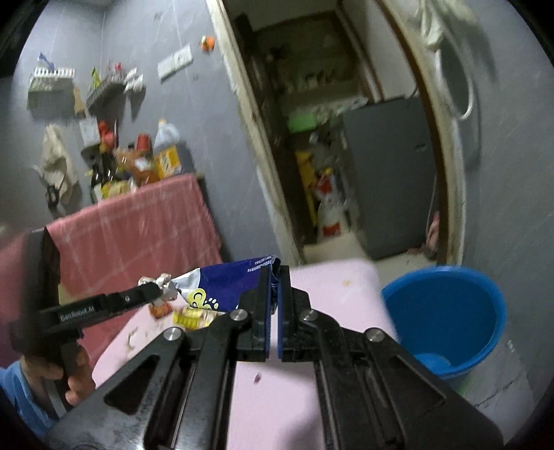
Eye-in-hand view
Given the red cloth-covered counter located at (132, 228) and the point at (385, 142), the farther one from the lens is the point at (385, 142).
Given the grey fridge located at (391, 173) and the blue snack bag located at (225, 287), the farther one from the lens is the grey fridge.
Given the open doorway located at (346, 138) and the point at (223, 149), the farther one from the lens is the open doorway located at (346, 138).
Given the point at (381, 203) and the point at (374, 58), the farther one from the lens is the point at (374, 58).
